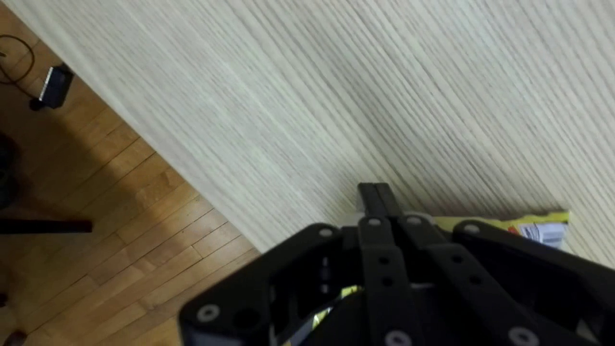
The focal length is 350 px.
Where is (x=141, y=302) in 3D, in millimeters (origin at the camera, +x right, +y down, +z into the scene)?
(-583, 458, 1204)

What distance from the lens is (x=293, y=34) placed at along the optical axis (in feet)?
0.65

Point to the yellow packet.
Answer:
[509, 223]

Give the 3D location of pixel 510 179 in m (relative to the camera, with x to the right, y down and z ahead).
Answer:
(0.123, 0.006, 0.217)

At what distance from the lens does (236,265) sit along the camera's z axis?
111.4 centimetres

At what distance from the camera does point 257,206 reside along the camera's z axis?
0.776ft

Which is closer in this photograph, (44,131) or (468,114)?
(468,114)

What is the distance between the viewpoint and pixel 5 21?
3.028ft

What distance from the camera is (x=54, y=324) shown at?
1281 millimetres

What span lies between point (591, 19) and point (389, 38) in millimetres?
103

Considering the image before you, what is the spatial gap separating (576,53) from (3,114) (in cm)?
132.2

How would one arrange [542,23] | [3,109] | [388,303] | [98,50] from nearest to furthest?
[388,303]
[542,23]
[98,50]
[3,109]

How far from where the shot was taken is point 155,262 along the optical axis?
1.14m

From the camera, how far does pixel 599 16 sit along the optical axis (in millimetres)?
182

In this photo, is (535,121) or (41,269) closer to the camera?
(535,121)

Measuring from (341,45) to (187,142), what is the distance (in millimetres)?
113

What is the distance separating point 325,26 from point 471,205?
14.3 cm

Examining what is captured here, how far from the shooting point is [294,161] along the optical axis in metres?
0.22
